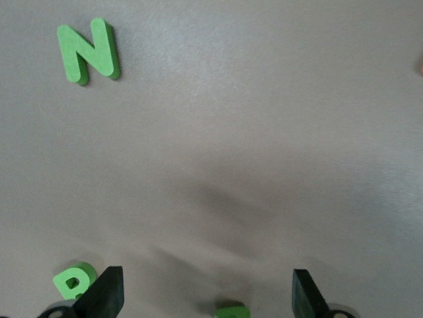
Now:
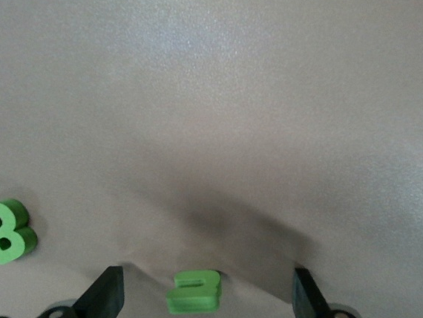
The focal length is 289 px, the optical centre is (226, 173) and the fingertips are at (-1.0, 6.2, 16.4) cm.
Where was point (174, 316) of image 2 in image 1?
out of view
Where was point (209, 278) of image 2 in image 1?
[241, 313]
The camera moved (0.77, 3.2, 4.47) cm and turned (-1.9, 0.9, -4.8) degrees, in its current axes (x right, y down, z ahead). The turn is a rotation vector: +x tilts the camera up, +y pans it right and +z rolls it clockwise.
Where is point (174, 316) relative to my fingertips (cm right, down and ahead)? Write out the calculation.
In image 1: out of view, so can't triangulate
Depth by eye: about 15.5 cm
Right of the camera = (x - centre x) * depth / focal length = (174 - 226) * 15.5 / 289 = -2.8 cm
Down from the camera = (y - centre y) * depth / focal length = (316 - 173) * 15.5 / 289 = 7.7 cm
Offset = (right, down, depth) - fingertips = (-2.8, 7.7, 15.5) - (-1.0, 6.2, 16.4) = (-1.8, 1.5, -0.9) cm
Would closing now pinch that exact spot? maybe
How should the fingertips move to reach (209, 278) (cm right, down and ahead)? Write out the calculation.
In image 1: (241, 313)
Lens distortion: small
With the camera's turn undone = (241, 313) rotated by (1.9, -0.9, 4.8) degrees = (225, 302)
Disparity in y = 302 - 278 = 24 px
Pixels from centre = 302 - 173 = 129 px
Depth = (focal length * move down - pixels from centre * move ahead) / disparity = (289 * 3.2 - 129 * 4.47) / 24 = (924.8 - 576.63) / 24 = 348.17 / 24 = 14.5 cm
Right of the camera = (x - centre x) * depth / focal length = (209 - 226) * 14.5 / 289 = -0.9 cm
Down from the camera = (y - centre y) * depth / focal length = (278 - 173) * 14.5 / 289 = 5.3 cm
Offset = (right, down, depth) - fingertips = (-0.9, 5.3, 14.5) - (-1.0, 6.2, 16.4) = (0.1, -0.9, -1.9) cm
Would closing now pinch that exact spot? maybe
